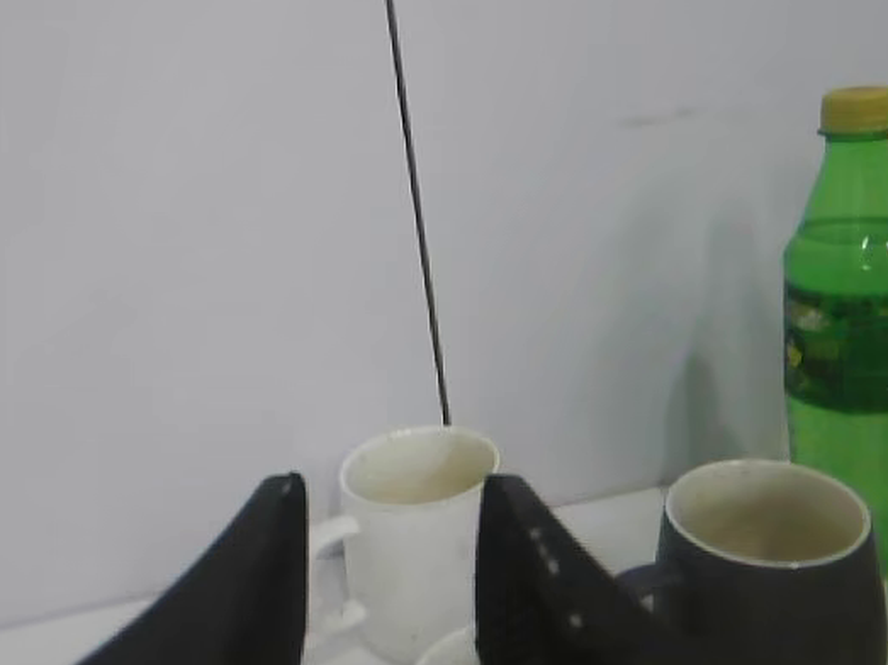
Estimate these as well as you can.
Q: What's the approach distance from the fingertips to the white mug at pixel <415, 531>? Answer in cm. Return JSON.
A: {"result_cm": 22.0}
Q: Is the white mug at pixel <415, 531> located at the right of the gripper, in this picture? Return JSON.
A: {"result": true}
